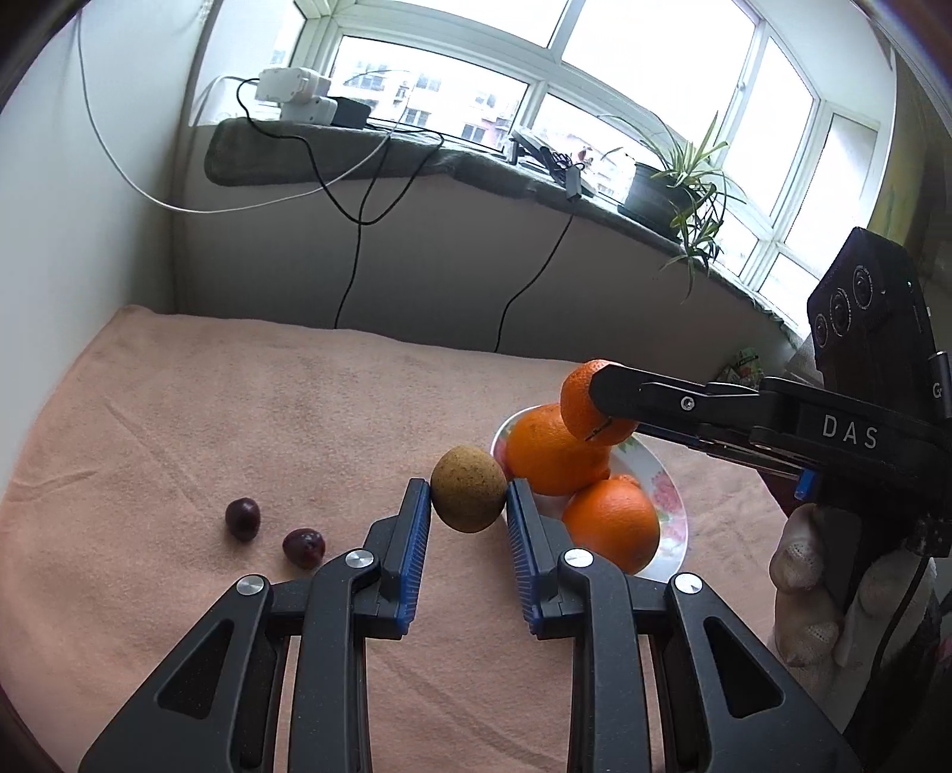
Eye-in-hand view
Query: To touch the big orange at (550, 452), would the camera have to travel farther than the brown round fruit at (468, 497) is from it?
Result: yes
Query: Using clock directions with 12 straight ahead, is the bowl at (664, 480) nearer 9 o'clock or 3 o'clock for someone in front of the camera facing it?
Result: 9 o'clock
